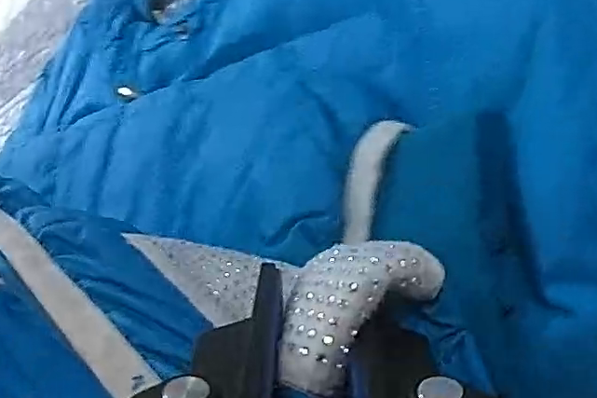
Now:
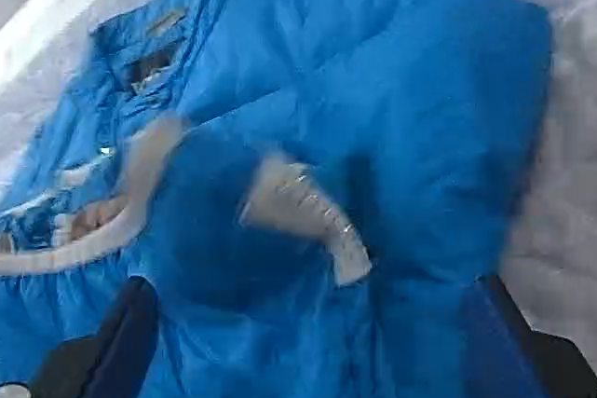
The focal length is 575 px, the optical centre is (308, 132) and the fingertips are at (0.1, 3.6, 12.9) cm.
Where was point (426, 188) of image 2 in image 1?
out of view
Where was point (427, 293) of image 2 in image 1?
out of view
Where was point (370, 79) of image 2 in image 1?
[497, 4]
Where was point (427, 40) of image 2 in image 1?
out of view
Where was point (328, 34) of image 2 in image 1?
out of view
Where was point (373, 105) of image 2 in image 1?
[509, 41]
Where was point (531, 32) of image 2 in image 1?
out of view
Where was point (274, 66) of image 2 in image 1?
out of view
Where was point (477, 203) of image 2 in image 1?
out of view
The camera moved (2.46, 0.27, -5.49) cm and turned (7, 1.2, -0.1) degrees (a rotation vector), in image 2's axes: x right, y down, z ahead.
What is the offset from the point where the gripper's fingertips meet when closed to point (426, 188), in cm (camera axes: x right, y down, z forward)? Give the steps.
In image 1: out of view, so can't triangulate
Depth ~ 16.7 cm
Right of the camera = (x - centre x) * depth / focal length = (426 - 308) * 16.7 / 575 = 3.4 cm
Down from the camera = (y - centre y) * depth / focal length = (188 - 132) * 16.7 / 575 = 1.6 cm
From the fingertips = (right, down, depth) - fingertips = (3.4, 1.6, 16.7) - (0.1, 3.6, 12.9) = (3.3, -2.0, 3.8) cm
Between the fingers? no
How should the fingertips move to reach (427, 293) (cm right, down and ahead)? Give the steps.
In image 1: out of view, so can't triangulate
Depth ~ 15.9 cm
Right of the camera ~ 3.4 cm
Down from the camera ~ 4.6 cm
From the fingertips = (right, down, depth) - fingertips = (3.4, 4.6, 15.9) - (0.1, 3.6, 12.9) = (3.3, 1.0, 3.0) cm
Between the fingers? no
